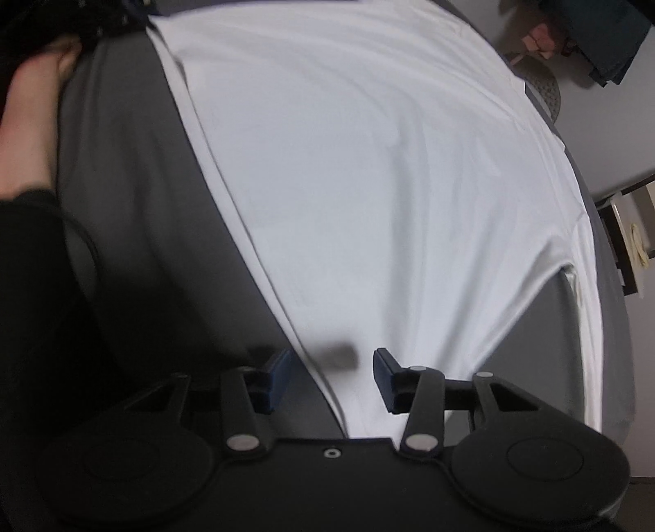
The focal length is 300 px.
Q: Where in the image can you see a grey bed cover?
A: <135, 205>
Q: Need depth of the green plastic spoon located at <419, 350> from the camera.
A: I can't spot any green plastic spoon.
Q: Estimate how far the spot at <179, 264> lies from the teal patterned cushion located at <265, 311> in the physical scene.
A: This photo doesn't show any teal patterned cushion.
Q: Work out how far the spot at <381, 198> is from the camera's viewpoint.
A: 21.2 cm
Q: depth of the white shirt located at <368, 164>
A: 21.5 cm
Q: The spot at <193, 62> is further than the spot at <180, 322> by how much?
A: 3.4 cm
